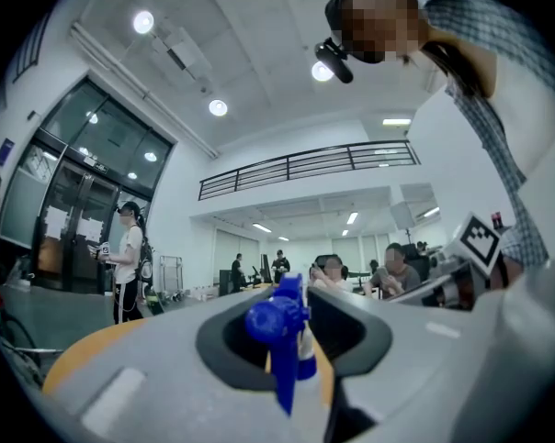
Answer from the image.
Quick one: depth of the spray bottle seen at (277, 328), in m? Tell me briefly. Answer: 0.06 metres, roughly.
From where this photo was taken, how far away is point (251, 249), in m? Tell me briefly. Answer: Around 5.30 metres.
which is deeper point (261, 204) or point (283, 248)
Tell me briefly. Answer: Looks like point (283, 248).
Judging from the image, how far is point (369, 207) from the spray bottle seen at (277, 328), in m? Tell me briefly. Answer: Close to 3.72 metres.
So how far is point (215, 229) from point (283, 248), in m? Tell me briefly. Answer: Around 2.82 metres, point to point.
I want to know how far point (215, 229) is from the camera. Report lengths in m. Tell me briefly. Answer: The depth is 3.86 metres.
